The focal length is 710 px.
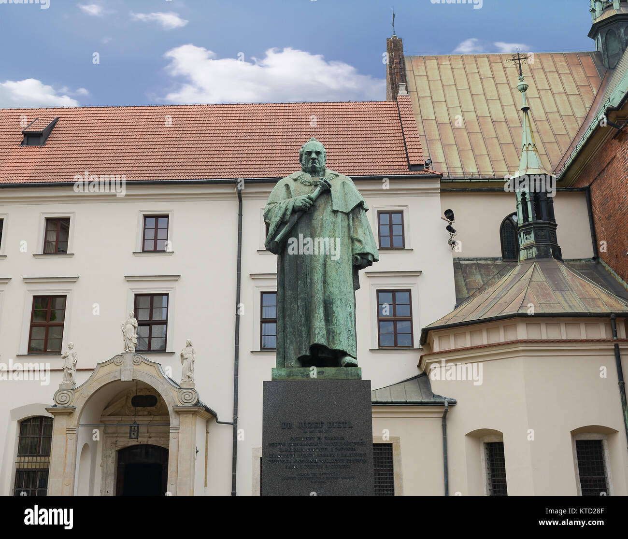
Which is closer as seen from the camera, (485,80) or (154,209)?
(154,209)

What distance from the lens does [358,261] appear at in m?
7.50

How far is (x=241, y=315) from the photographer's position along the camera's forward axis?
2047 centimetres

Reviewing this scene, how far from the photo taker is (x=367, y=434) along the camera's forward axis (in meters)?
6.59

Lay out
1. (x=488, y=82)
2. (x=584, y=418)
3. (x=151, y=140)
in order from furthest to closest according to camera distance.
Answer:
1. (x=488, y=82)
2. (x=151, y=140)
3. (x=584, y=418)

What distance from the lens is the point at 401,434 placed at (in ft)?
60.0

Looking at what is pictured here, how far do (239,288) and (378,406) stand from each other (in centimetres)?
540

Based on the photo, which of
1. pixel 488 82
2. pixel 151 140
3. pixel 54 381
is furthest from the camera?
pixel 488 82

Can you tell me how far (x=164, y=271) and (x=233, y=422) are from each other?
5063 mm

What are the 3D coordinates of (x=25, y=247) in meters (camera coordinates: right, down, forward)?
(-8.75, -0.68, 21.48)

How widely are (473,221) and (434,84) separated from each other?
834 centimetres

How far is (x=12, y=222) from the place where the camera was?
21797mm

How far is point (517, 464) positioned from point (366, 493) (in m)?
11.0

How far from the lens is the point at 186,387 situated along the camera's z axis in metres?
17.9

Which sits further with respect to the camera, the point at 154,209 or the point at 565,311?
the point at 154,209

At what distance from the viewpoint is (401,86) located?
26875 millimetres

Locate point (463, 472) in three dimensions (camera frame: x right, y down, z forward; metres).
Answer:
(3.71, 5.03, 17.52)

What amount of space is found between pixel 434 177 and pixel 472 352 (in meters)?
6.04

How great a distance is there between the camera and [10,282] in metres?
21.1

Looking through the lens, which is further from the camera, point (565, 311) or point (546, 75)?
point (546, 75)

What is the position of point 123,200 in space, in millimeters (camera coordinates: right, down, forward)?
(-5923, -2140, 21984)

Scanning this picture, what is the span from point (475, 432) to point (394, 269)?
18.0 ft
